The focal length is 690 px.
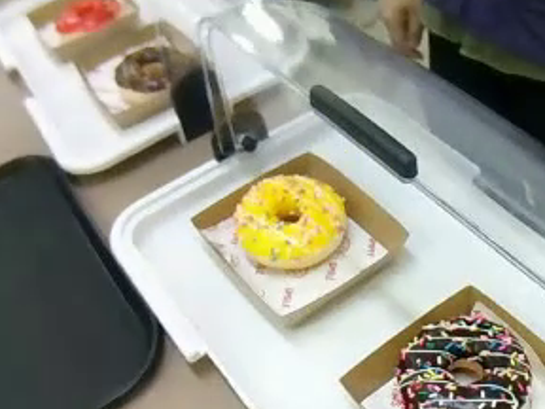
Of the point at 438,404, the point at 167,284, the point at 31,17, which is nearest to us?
the point at 438,404

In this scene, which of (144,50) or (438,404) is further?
(144,50)

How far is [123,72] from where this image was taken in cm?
80.4

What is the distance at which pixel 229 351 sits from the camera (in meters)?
0.550

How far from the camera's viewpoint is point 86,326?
1.933ft

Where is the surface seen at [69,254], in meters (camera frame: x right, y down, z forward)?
(-0.198, 0.046, 0.649)

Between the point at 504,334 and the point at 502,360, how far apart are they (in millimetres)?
22

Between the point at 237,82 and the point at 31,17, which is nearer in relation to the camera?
the point at 237,82

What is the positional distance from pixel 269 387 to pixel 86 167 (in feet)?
1.035

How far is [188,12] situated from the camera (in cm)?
61.9

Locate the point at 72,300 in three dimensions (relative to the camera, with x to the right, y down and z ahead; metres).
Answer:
(-0.184, 0.085, 0.612)

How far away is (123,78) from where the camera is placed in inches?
31.46

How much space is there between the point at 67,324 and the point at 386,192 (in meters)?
0.314

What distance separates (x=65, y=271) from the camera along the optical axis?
0.636m

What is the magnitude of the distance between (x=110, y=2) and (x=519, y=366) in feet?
2.383

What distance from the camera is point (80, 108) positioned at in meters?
0.804

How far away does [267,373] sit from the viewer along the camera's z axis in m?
0.527

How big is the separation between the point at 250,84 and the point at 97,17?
362mm

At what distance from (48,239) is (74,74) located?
10.99 inches

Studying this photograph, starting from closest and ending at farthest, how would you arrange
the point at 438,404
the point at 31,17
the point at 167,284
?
the point at 438,404 < the point at 167,284 < the point at 31,17

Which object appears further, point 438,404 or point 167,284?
point 167,284

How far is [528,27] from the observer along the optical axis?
60.8 cm

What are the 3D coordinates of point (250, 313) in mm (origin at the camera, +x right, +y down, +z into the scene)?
(-19, 90, 570)
